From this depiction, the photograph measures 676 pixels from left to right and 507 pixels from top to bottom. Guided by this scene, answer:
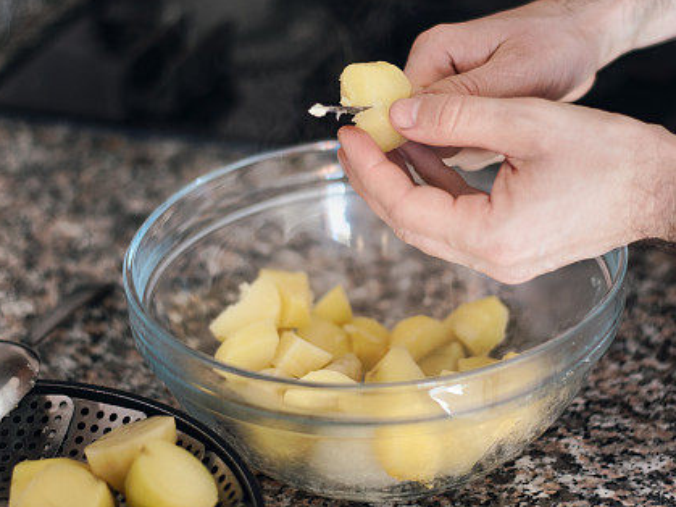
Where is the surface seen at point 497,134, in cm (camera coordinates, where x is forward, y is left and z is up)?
(76, -11, 8)

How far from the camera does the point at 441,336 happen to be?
3.02 feet

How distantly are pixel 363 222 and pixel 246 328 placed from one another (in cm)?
25

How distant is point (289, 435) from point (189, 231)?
30cm

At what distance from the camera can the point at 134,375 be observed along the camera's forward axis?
1.00 m

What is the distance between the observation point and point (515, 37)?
0.95 meters

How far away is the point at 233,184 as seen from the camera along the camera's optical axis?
3.51 feet

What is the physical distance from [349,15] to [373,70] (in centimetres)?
71

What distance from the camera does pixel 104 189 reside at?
1.26 meters

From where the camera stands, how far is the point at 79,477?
740 millimetres

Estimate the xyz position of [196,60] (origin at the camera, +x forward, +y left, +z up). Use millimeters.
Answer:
(1368, 169, 230)

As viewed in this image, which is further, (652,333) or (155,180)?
(155,180)

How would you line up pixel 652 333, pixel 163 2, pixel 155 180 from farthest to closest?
pixel 163 2 → pixel 155 180 → pixel 652 333

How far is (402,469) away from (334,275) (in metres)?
0.32

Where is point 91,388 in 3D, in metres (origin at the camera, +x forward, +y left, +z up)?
(0.83, 0.17, -0.10)

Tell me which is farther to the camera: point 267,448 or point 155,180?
point 155,180

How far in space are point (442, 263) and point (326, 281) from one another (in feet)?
0.37

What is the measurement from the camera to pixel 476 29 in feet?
3.10

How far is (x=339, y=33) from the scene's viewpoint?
1.48 metres

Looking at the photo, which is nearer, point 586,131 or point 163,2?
point 586,131

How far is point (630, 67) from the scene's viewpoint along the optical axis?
138 cm

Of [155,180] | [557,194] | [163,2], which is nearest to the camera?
[557,194]

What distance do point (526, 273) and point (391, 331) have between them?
227mm
